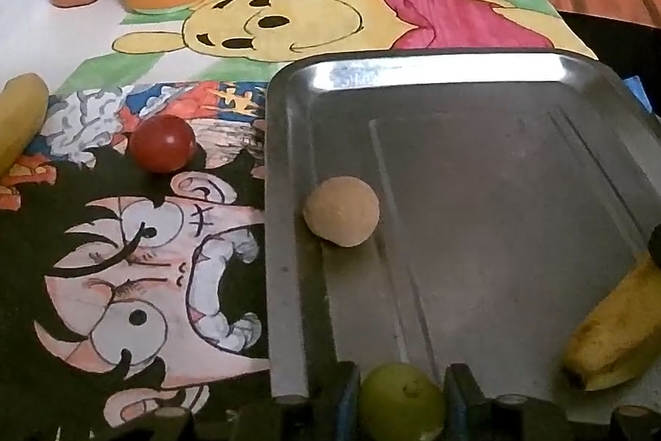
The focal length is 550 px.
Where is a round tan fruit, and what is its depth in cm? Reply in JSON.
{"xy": [340, 211], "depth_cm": 20.5}
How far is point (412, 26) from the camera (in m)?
0.390
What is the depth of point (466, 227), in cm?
23.1
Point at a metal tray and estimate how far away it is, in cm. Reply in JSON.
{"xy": [470, 77], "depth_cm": 31.6}
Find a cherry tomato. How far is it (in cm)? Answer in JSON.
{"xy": [161, 143], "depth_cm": 23.3}
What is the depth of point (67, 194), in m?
0.227
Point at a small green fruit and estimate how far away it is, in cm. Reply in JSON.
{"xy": [403, 408], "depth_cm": 14.4}
